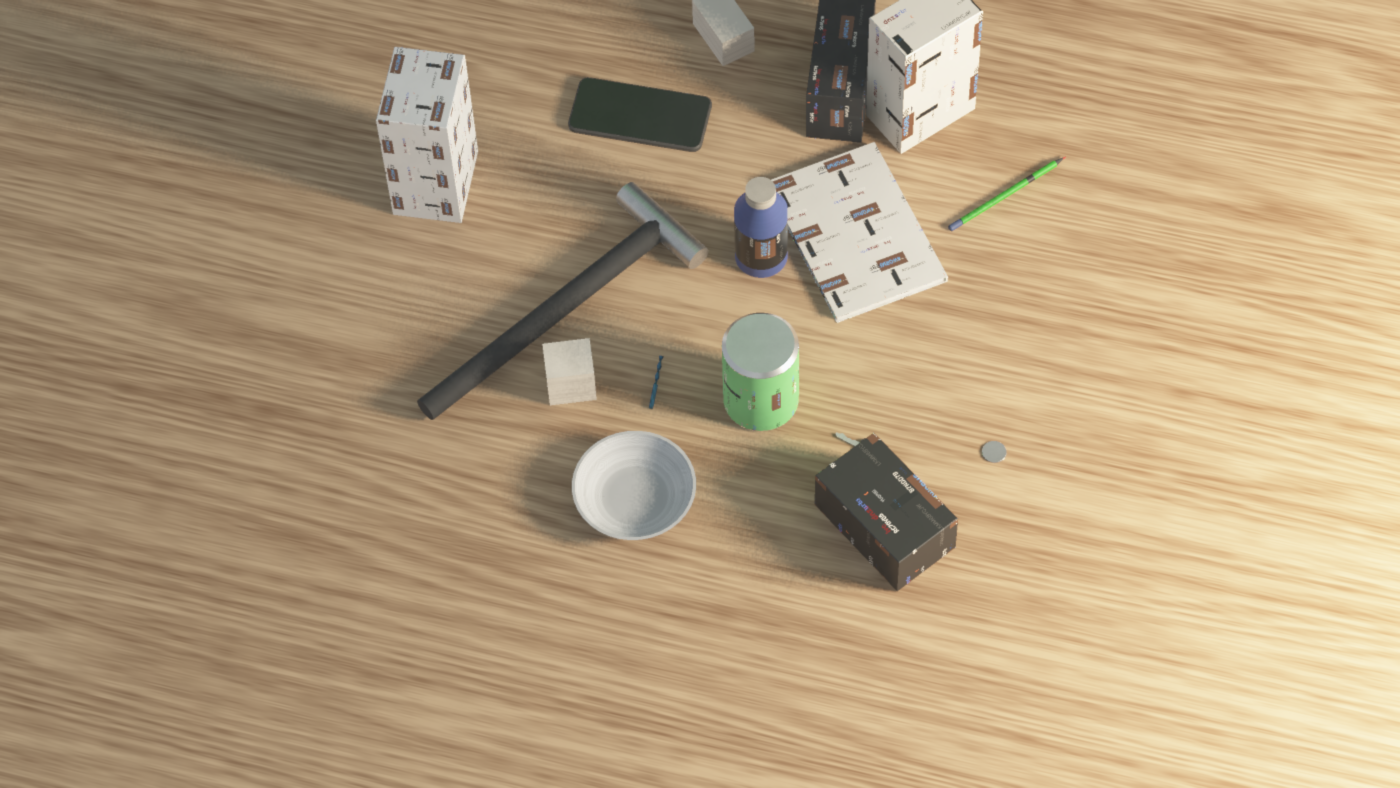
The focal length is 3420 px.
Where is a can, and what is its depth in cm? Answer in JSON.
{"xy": [760, 371], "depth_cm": 325.9}
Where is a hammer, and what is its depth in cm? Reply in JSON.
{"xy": [572, 295], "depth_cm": 340.7}
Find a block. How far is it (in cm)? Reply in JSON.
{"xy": [569, 371], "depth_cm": 333.1}
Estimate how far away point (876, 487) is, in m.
3.249
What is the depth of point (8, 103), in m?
3.569
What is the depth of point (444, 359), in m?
3.401
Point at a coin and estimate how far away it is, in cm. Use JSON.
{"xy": [994, 452], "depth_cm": 333.2}
